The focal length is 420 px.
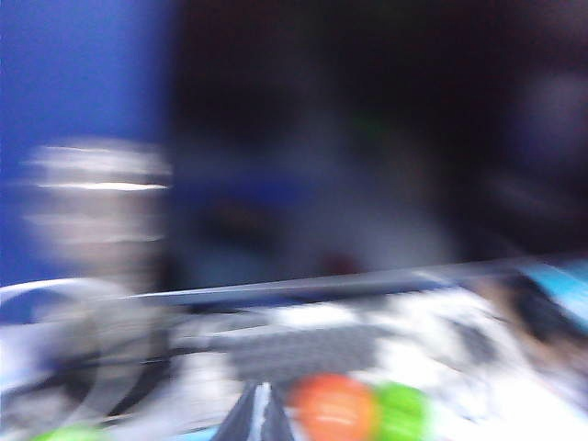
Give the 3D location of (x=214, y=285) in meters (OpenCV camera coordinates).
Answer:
(-0.080, 0.058, 0.383)

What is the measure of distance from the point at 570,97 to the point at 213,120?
0.325 m

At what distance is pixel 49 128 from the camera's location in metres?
0.376

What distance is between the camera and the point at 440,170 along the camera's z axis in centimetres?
38.7

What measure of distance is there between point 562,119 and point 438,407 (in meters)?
0.359

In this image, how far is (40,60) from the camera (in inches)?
13.87

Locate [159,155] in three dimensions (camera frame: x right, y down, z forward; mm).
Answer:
(-110, -51, 322)

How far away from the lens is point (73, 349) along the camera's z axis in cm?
42.7

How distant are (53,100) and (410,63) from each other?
1.000 ft

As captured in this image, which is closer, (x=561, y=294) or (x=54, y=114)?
(x=54, y=114)

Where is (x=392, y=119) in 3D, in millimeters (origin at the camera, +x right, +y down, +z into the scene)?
(74, -83, 340)

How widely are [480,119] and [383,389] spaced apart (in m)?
0.297

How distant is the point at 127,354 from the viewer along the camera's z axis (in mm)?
449

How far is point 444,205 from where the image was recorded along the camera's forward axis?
1.363 feet

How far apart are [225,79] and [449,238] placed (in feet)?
0.950

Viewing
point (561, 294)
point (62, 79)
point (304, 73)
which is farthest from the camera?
point (561, 294)

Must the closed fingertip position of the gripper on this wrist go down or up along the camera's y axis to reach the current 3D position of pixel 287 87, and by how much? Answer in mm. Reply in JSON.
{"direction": "up", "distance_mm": 134}

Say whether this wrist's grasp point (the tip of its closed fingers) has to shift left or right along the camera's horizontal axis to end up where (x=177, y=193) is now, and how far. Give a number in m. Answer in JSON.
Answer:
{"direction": "left", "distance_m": 0.086}

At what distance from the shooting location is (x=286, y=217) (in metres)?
0.364

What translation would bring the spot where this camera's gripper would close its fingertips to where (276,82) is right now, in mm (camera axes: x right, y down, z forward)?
(-9, -136, 200)

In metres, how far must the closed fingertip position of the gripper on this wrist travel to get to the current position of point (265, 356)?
0.427

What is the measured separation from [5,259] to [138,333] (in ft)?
0.516

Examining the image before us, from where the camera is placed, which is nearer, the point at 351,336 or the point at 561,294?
the point at 351,336

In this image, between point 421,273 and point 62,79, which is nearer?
point 62,79

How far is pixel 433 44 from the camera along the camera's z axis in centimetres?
31.4

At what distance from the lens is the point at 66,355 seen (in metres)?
0.429

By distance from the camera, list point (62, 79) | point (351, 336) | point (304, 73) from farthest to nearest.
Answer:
1. point (351, 336)
2. point (62, 79)
3. point (304, 73)
